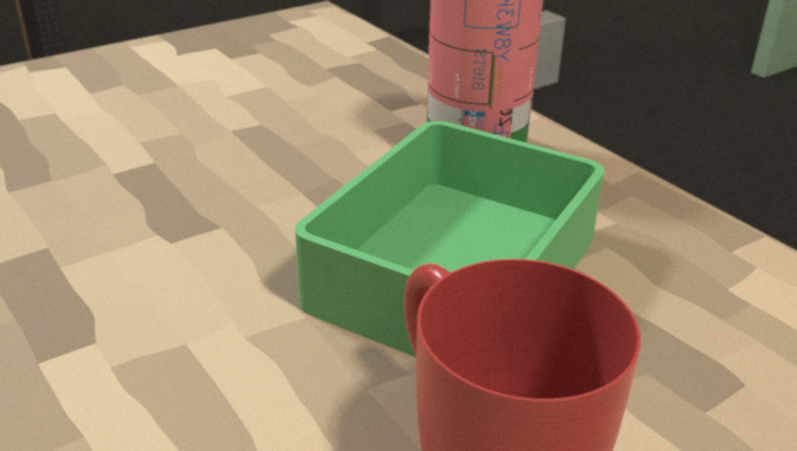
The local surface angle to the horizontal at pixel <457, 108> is 90 deg.
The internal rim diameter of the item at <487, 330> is 7 cm.
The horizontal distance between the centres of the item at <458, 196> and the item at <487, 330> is 14 cm.
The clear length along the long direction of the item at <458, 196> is 14 cm.
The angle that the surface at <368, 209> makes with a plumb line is 0 deg.
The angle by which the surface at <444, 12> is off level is 90 deg.
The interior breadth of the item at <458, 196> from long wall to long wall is 10 cm.
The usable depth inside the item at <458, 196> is 4 cm.
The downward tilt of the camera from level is 33 deg.
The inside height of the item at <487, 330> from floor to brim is 8 cm.
